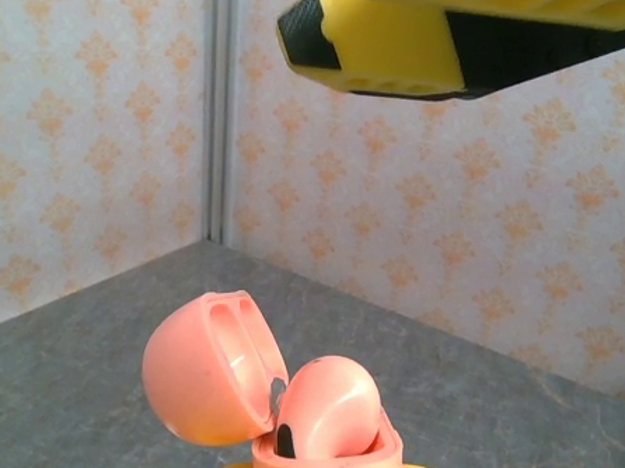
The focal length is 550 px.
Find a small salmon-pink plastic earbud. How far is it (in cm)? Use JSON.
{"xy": [331, 408], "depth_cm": 7.5}
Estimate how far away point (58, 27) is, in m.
0.62
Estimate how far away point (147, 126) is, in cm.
77.5
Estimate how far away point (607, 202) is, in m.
0.64
